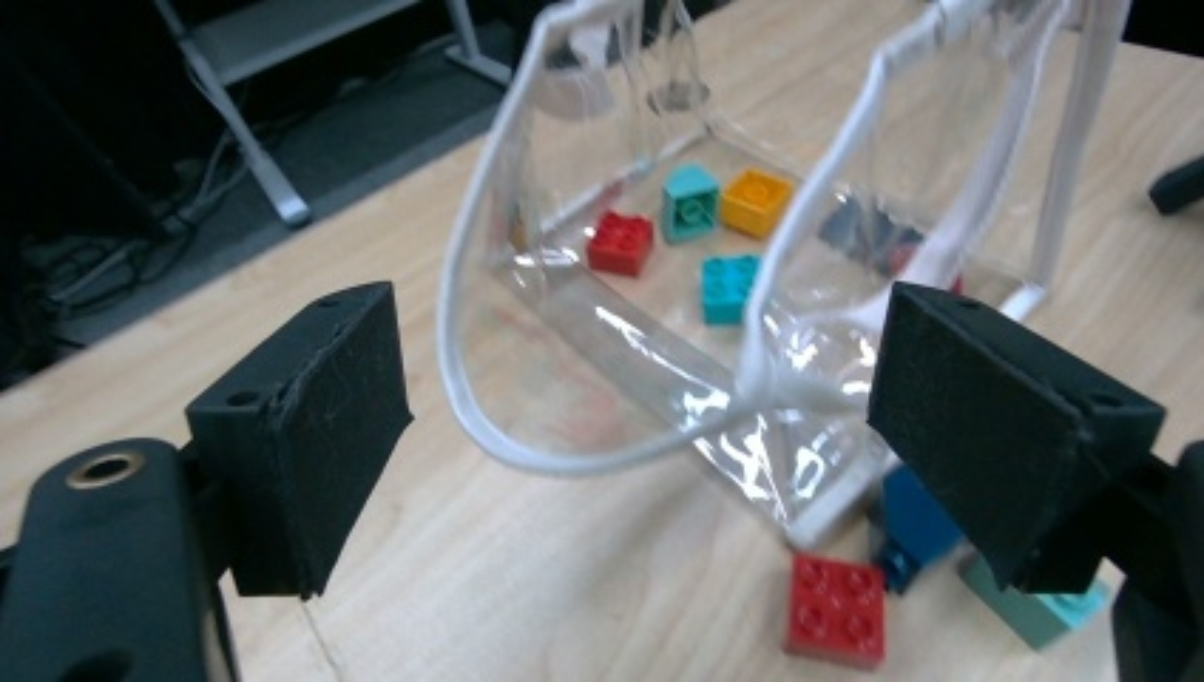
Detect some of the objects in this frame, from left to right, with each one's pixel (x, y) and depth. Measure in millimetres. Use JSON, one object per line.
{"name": "red toy block", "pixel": [620, 245], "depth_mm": 354}
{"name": "teal toy block", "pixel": [691, 194], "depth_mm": 367}
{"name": "blue toy block", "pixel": [725, 282], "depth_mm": 321}
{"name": "yellow toy block", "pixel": [753, 203], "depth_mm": 363}
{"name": "red toy block", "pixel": [836, 606], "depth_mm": 214}
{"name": "blue toy block", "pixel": [921, 532], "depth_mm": 216}
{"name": "teal toy block", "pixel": [1040, 620], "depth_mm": 204}

